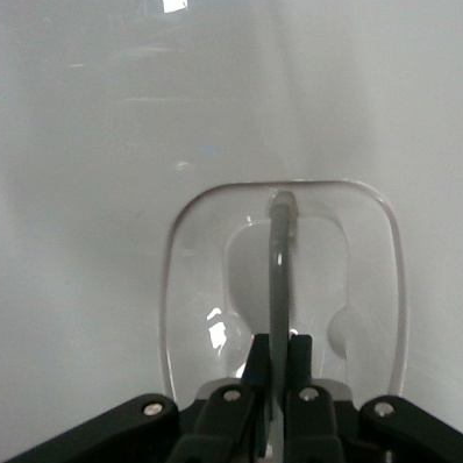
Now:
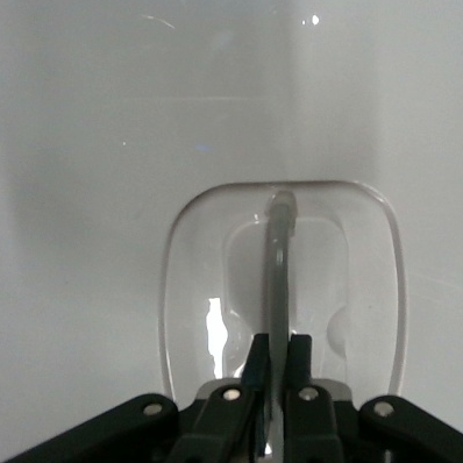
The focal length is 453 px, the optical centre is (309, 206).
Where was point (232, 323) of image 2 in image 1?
moved
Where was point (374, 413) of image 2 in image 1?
on the gripper
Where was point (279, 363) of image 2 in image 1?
on the gripper
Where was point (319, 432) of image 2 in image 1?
on the gripper
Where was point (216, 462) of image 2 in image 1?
on the gripper
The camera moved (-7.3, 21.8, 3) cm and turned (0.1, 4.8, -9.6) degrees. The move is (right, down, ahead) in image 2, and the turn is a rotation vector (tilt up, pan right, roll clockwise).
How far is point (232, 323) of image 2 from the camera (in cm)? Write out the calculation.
In image 1: it moved, so can't triangulate
Estimated depth ≈ 17.4 cm
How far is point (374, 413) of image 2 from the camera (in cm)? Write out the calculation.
In image 1: it moves with the camera, so can't triangulate
Estimated depth ≈ 10.9 cm
